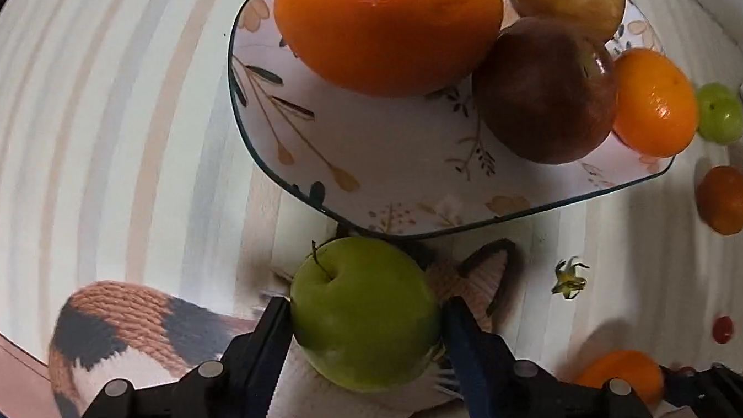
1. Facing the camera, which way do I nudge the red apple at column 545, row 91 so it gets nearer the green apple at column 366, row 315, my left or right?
right
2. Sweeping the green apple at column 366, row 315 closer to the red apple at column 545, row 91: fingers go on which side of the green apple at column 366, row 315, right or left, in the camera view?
left
